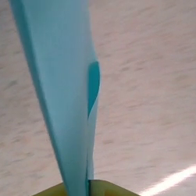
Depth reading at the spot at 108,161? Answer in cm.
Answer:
Approximately 26.8 centimetres
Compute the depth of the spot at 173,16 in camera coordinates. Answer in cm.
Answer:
Approximately 28.0 centimetres
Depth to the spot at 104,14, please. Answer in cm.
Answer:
Approximately 26.6 centimetres
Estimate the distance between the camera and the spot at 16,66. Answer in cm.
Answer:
Approximately 25.1 centimetres
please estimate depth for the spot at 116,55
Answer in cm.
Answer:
Approximately 26.9 centimetres
